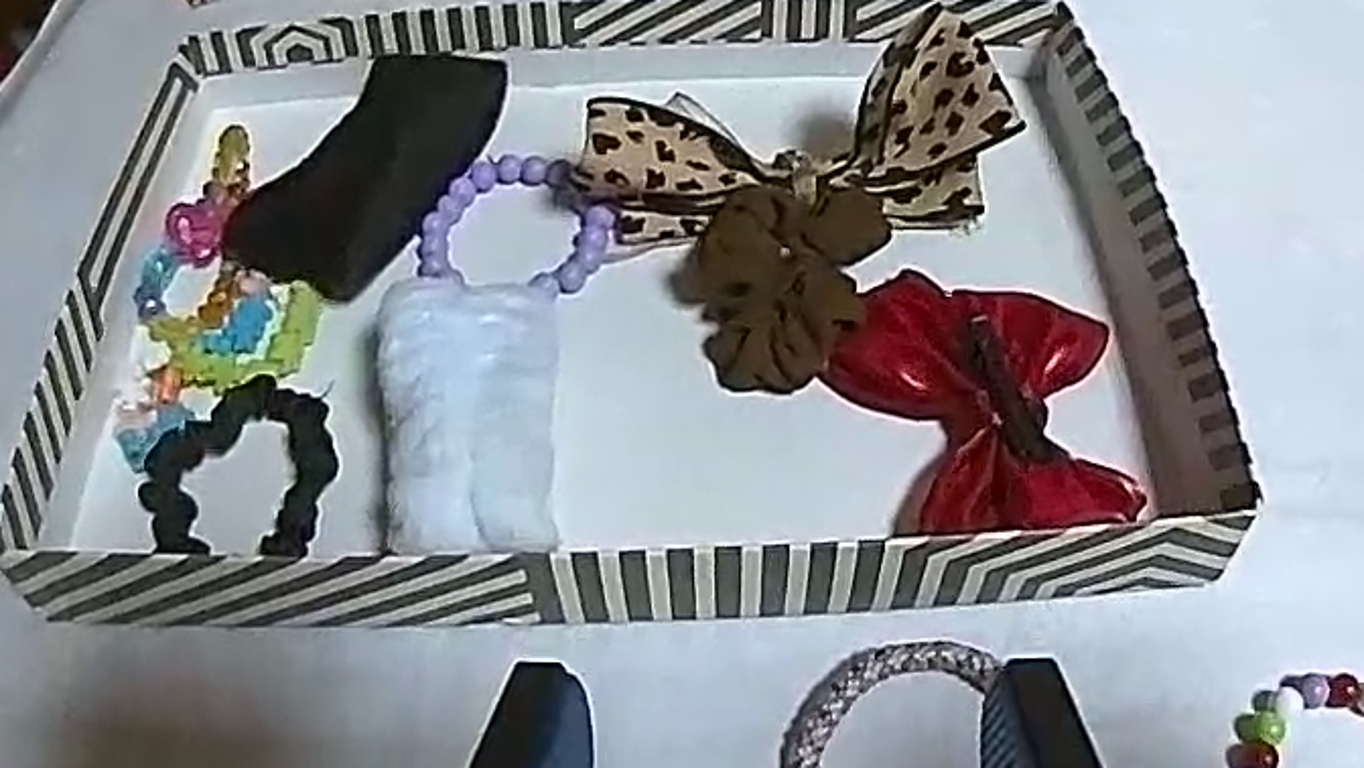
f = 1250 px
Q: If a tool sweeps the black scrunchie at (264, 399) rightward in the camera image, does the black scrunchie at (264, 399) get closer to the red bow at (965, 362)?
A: Yes
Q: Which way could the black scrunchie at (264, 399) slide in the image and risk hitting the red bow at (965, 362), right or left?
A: Right
